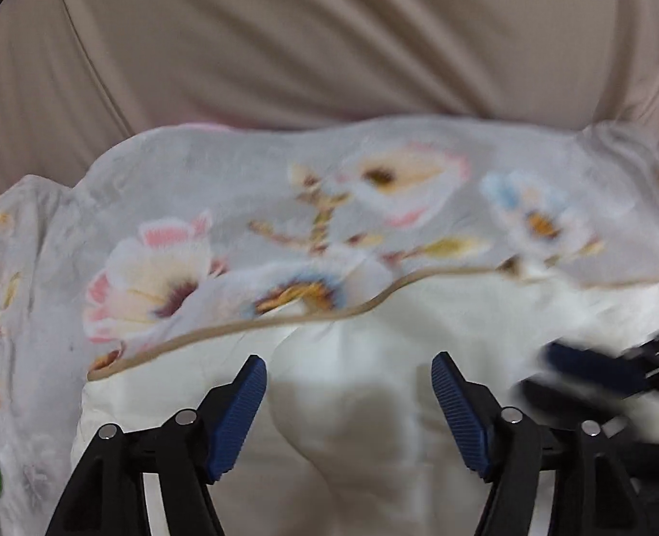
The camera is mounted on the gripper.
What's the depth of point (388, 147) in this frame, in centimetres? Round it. 38 cm
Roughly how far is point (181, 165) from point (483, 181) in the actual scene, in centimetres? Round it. 41 cm
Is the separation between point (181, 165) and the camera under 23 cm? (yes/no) no
